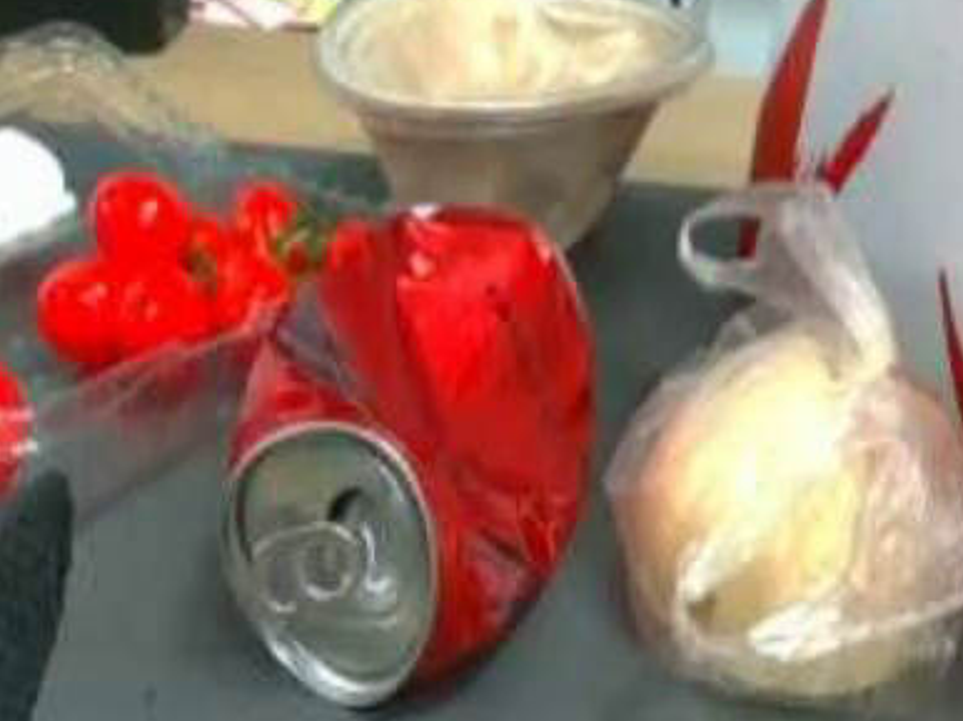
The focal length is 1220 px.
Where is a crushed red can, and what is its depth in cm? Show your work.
Position in the image: (345, 557)
Edges: (377, 701), (442, 209)
Size in pixels = √((442 − 377)² + (701 − 209)²) = 496 px
Real size ≈ 11.7 cm
Depth = focal length × real size / size in pixels = 1220 × 11.7 / 496 = 28.8 cm
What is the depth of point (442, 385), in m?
0.30
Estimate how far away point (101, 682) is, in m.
0.28
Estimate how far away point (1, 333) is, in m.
0.38
